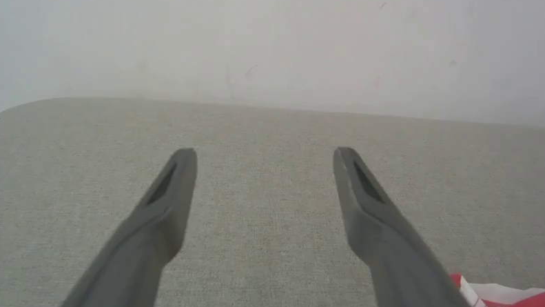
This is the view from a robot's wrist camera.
between point 95,12 and point 134,136 which is further from camera
Tell me briefly.

Farther: point 95,12

I'm trying to figure out how much farther back point 364,119 is than point 241,209. Any idea in centimeters? Tell me briefly.

by 14.9 cm

Distance of point 64,18 from the lens in centimeters? Tell me briefly.

It's roughly 51.6 cm from the lens.

Any idea how far point 95,12 is from point 64,18 in centimeters? Tell me briefly.

Around 5.3 cm.

